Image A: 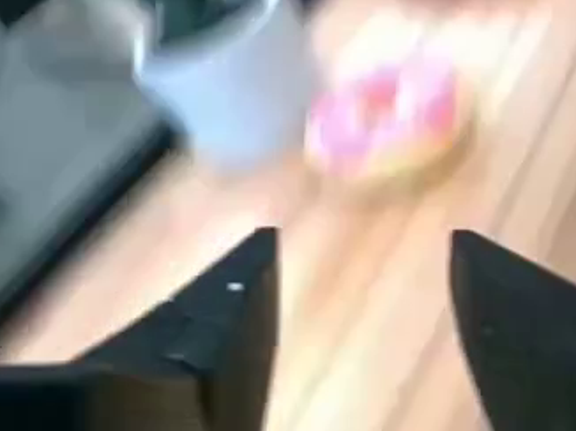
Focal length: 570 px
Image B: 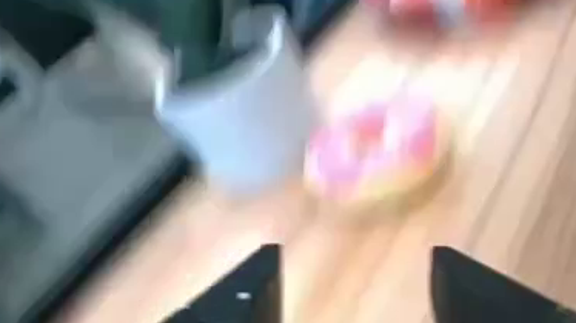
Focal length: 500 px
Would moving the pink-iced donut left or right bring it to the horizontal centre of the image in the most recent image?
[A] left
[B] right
[A] left
